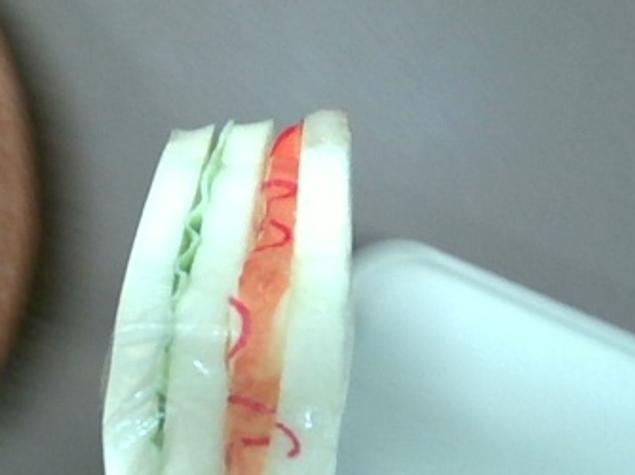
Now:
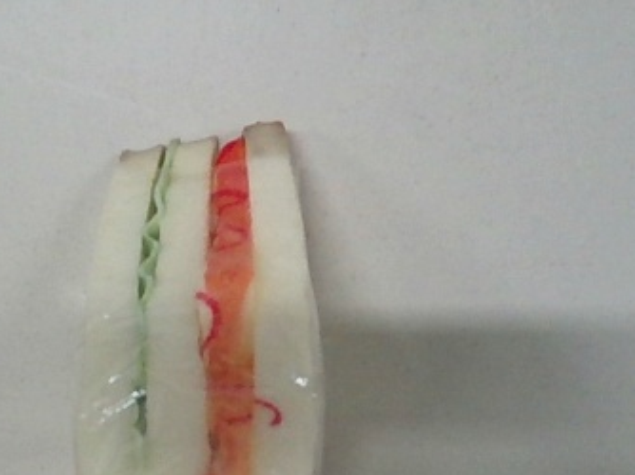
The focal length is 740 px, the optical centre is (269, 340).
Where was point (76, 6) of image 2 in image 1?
[604, 423]
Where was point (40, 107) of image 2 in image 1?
[555, 464]
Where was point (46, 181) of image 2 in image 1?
out of view
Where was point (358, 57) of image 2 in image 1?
out of view
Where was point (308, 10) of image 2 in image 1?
out of view
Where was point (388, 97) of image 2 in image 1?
out of view
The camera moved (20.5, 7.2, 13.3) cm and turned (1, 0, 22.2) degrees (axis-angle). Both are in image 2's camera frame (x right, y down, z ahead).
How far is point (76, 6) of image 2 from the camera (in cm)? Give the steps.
Match in image 1: (604, 423)
Lens distortion: small
Corrected for the turn = (604, 423) rotated by (-1, 0, -22.2) degrees = (613, 303)
Parallax in x = 613 - 76 = 537 px
Pixels from centre = 613 - 269 = 344 px
Depth = (focal length · move right - pixels from centre · move ahead) / parallax = (740 · 20.5 - 344 · 13.3) / 537 = (15170 - 4575.2) / 537 = 10594.8 / 537 = 19.7 cm
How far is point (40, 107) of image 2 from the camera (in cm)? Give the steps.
Match in image 1: (555, 464)
Lens distortion: small
Corrected for the turn = (555, 464) rotated by (-1, 0, -22.2) degrees = (584, 359)
Parallax in x = 584 - 40 = 544 px
Pixels from centre = 584 - 269 = 315 px
Depth = (focal length · move right - pixels from centre · move ahead) / parallax = (740 · 20.5 - 315 · 13.3) / 544 = (15170 - 4189.5) / 544 = 10980.5 / 544 = 20.2 cm
